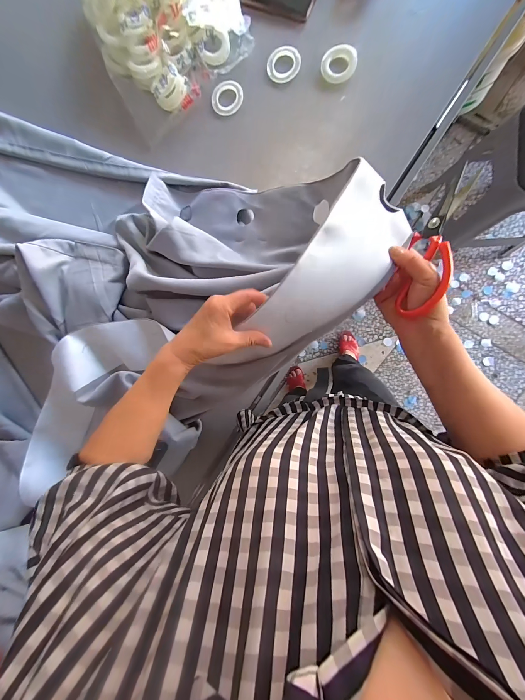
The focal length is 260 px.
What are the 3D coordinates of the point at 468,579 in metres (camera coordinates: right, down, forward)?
(0.126, 0.140, 0.156)

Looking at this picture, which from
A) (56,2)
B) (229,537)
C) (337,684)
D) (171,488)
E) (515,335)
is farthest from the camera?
(515,335)

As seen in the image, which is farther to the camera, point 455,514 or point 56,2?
point 56,2

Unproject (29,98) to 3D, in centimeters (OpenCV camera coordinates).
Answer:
(-82.2, -88.7, 89.9)

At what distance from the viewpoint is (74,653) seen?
172 mm

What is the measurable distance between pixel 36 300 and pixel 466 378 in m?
0.799

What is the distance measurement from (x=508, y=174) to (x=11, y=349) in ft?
5.163

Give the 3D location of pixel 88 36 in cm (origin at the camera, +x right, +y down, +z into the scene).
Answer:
(-39.1, -70.3, 57.2)

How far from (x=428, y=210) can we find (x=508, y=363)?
85.9 centimetres

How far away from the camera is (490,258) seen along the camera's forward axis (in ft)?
4.082

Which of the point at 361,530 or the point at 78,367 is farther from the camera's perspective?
the point at 78,367

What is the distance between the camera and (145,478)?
12.55 inches

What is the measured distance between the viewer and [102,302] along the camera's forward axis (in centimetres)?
52.3

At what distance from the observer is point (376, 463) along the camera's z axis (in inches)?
9.08

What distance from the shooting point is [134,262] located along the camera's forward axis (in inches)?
19.24

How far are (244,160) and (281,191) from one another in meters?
0.170

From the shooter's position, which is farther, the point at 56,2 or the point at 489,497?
the point at 56,2

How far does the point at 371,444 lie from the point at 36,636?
0.305 metres

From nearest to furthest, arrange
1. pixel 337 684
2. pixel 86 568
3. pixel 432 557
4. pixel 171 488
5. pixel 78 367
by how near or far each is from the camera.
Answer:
pixel 337 684
pixel 432 557
pixel 86 568
pixel 171 488
pixel 78 367

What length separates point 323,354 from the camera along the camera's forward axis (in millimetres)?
1371

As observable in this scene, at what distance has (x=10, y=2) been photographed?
2.536ft

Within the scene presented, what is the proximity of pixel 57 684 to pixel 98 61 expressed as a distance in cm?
98.1

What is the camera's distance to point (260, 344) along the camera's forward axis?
341mm
